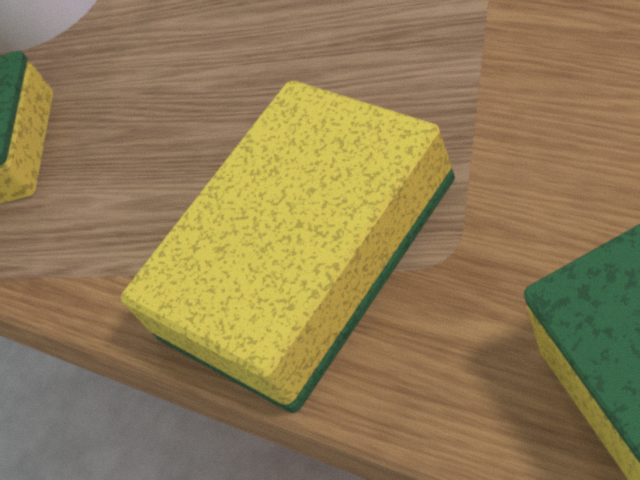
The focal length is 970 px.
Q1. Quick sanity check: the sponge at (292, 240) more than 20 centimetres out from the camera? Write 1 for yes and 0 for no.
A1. 1

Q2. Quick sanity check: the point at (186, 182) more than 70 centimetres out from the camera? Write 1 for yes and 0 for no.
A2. 0

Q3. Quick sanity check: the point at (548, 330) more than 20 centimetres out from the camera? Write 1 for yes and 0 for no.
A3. 1

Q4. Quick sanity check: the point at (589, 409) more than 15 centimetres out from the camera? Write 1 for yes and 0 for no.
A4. 1

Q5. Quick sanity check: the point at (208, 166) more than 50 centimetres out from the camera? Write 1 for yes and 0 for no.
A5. 0

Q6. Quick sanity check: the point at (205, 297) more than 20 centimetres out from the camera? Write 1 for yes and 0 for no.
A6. 1

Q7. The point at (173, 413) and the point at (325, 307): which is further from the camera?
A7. the point at (173, 413)

